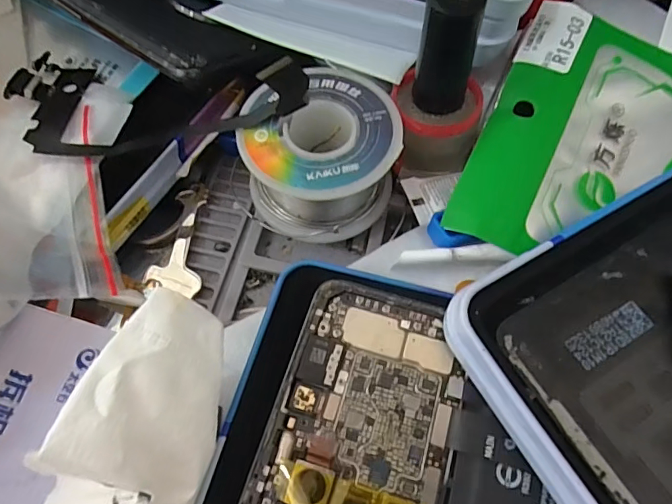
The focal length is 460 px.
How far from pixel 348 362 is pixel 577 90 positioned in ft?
0.41

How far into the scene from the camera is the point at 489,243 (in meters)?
0.15

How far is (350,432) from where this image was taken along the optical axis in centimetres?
12.8

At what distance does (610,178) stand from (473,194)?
1.93 inches

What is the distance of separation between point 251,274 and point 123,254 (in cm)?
4.8

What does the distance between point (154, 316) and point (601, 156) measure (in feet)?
0.50

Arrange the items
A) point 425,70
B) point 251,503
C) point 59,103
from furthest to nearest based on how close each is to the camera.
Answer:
point 59,103 → point 425,70 → point 251,503

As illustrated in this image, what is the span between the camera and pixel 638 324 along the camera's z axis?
0.13m

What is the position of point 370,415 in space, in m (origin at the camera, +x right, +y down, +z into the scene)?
(0.010, 0.046, 0.130)

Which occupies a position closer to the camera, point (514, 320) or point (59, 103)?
point (514, 320)

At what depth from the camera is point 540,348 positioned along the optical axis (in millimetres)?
125

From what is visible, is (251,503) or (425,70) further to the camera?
(425,70)

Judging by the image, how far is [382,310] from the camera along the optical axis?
14.3 cm

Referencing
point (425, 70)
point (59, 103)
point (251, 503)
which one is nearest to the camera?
point (251, 503)

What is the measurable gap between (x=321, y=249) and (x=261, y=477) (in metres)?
0.08

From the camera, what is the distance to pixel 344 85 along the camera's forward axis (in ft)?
0.53

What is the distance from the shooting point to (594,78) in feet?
0.54

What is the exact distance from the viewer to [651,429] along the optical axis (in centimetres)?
11.5

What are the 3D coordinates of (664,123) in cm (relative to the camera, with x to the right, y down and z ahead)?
(11.7, -4.6, 16.5)

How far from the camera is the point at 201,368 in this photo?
0.379 feet

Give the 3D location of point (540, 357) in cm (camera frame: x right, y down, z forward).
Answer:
(5.5, 2.8, 12.4)

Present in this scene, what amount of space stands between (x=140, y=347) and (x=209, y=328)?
0.058 feet
